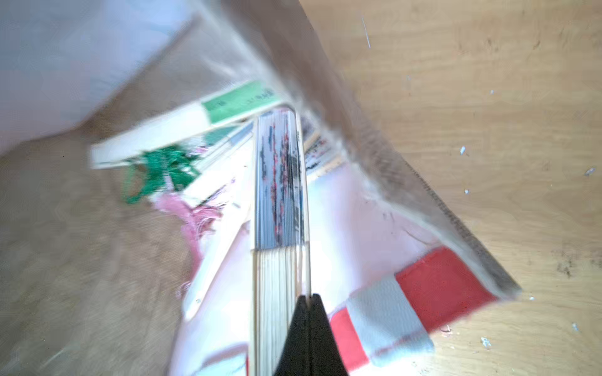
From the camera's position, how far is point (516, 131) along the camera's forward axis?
9.08 inches

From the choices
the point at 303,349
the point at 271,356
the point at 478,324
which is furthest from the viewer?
the point at 478,324

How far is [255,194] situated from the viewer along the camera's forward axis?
105 millimetres

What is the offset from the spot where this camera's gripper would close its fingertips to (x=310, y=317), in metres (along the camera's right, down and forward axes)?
(0.002, -0.005, -0.017)

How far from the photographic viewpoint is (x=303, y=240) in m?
0.104

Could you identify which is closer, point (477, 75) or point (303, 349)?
point (303, 349)

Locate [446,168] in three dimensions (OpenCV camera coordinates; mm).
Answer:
(167, -20, 242)

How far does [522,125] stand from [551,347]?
0.205 m

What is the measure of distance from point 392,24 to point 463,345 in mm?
372

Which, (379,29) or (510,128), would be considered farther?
(379,29)

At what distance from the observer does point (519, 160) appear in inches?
8.86

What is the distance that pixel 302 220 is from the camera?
10.5 centimetres

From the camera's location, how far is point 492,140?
9.26 inches

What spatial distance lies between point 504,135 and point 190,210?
14.48 inches

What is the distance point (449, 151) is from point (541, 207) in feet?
0.318

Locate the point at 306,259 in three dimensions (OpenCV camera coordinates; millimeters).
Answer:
(2, 33, 103)

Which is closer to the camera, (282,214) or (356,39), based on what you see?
(282,214)

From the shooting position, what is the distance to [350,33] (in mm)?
310

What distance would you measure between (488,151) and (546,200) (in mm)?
68

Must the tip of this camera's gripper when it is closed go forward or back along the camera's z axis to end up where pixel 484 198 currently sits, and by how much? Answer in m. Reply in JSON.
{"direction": "forward", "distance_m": 0.132}

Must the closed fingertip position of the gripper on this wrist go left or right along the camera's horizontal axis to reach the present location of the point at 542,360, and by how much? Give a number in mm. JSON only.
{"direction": "right", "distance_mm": 221}

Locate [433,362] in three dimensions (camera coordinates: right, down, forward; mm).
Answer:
(133, 167, 213)

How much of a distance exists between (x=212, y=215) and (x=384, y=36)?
0.322m

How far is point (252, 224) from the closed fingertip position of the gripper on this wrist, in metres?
0.042

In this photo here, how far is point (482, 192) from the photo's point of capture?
22.9 centimetres

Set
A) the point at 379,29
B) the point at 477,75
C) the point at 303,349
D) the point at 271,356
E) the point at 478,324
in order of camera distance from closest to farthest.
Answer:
the point at 303,349, the point at 271,356, the point at 478,324, the point at 477,75, the point at 379,29

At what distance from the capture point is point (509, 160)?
227 millimetres
